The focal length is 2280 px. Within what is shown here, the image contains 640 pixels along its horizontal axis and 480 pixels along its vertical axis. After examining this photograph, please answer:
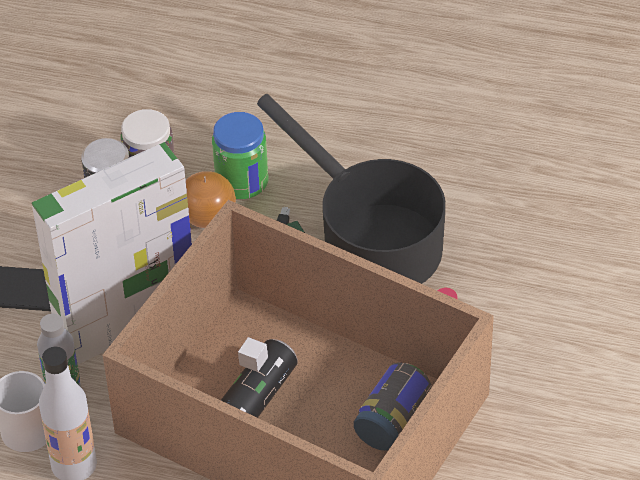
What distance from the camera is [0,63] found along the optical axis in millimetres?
3469

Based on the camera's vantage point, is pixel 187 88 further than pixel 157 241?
Yes

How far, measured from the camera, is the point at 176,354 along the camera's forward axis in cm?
306.6

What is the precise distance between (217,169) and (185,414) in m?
0.49

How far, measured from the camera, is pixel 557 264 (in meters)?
3.19

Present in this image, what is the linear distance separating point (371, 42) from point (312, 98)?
5.78 inches

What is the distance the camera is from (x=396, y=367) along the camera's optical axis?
2996 mm

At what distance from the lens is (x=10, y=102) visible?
341.5cm

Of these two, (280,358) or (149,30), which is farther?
(149,30)

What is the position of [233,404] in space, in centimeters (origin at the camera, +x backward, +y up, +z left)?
(-297.5, -21.4, 11.3)

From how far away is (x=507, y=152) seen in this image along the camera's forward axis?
3.33 m

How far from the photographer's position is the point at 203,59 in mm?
3465

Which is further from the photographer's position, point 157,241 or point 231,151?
point 231,151

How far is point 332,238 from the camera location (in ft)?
10.26

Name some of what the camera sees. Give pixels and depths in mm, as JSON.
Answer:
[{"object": "box", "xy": [112, 244], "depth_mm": 2961}, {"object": "pot", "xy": [376, 206], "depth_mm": 3260}]

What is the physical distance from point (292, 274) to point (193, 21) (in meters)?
0.61

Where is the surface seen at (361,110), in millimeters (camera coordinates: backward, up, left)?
(-3388, 192, -62)

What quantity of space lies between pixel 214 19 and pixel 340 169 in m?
0.46
